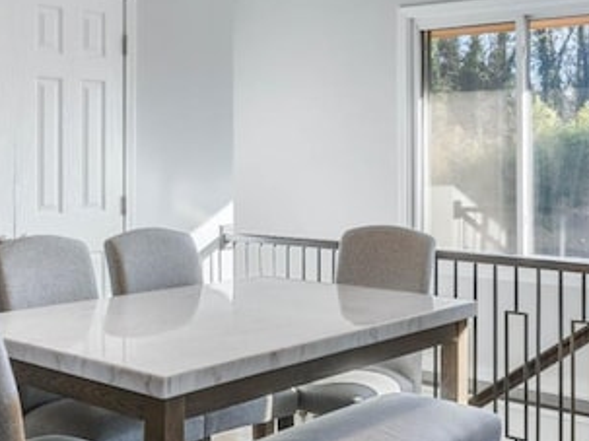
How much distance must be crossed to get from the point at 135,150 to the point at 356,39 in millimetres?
2015

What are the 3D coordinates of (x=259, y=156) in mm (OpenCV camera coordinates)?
(-249, -453, 6330)

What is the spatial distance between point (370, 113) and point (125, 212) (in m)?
2.02

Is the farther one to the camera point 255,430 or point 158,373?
point 255,430

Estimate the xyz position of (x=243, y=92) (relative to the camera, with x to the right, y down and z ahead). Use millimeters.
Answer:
(-362, -918, 6393)

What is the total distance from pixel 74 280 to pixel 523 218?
121 inches

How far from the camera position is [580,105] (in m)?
5.13

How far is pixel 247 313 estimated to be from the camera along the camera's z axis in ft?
8.87

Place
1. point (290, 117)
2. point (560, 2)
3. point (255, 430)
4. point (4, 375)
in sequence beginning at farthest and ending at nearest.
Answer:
point (290, 117)
point (560, 2)
point (255, 430)
point (4, 375)

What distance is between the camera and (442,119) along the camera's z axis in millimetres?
5585

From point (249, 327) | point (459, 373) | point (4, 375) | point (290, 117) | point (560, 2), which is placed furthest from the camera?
point (290, 117)

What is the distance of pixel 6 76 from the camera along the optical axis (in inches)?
147

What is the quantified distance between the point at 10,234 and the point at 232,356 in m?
2.01

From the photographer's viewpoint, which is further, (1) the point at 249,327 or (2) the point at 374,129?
(2) the point at 374,129

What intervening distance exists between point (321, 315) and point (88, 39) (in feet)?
6.78

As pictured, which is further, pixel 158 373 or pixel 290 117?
pixel 290 117

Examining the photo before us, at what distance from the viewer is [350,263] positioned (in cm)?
364

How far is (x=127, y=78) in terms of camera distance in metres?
4.28

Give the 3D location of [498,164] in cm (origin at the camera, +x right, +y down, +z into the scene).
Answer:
(118, -34, 540)

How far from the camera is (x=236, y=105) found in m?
6.43

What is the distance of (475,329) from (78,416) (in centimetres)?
325

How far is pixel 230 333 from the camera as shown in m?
2.40

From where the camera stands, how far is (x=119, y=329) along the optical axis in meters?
2.43
